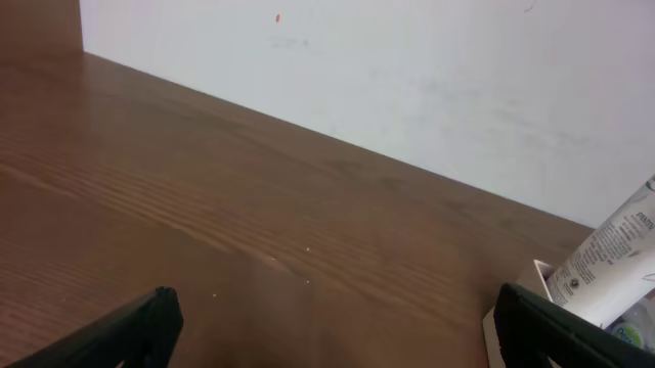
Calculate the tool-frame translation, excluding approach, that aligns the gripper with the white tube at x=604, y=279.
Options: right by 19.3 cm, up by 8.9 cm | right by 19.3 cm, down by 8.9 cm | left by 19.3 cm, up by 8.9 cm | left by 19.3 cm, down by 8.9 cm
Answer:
right by 19.3 cm, down by 8.9 cm
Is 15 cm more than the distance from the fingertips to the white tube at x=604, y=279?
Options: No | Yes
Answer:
No
